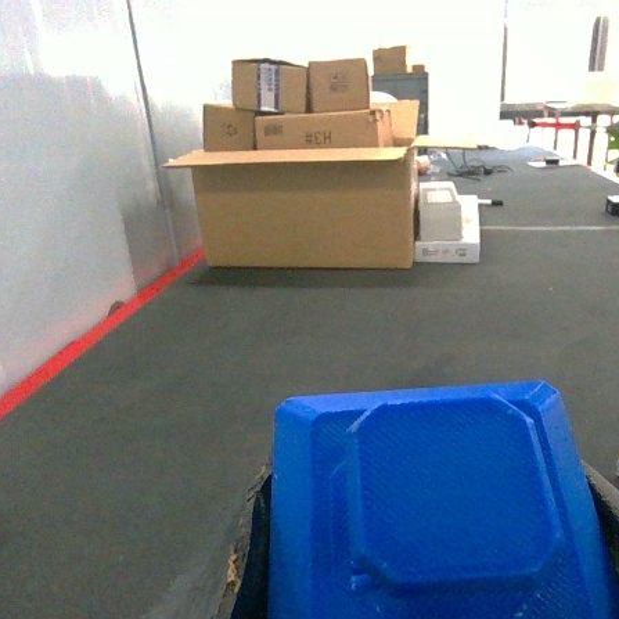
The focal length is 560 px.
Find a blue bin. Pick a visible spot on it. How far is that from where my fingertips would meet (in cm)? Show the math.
Where the fingertips would meet: pixel (414, 472), depth ≈ 10.0 cm
Blue bin: pixel (438, 536), depth ≈ 7.0 cm
Forward = object depth - fingertip depth = 7.0 - 10.0 = -3.0 cm
Right of the fingertips ≈ 0.0 cm
Down from the fingertips ≈ 0.1 cm
Straight-line distance = sqrt(forward^2 + right^2 + down^2) = sqrt((-3.0)^2 + 0.0^2 + 0.1^2) = 3.0 cm
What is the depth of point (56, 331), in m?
0.891
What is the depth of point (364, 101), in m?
1.128
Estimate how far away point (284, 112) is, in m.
1.153
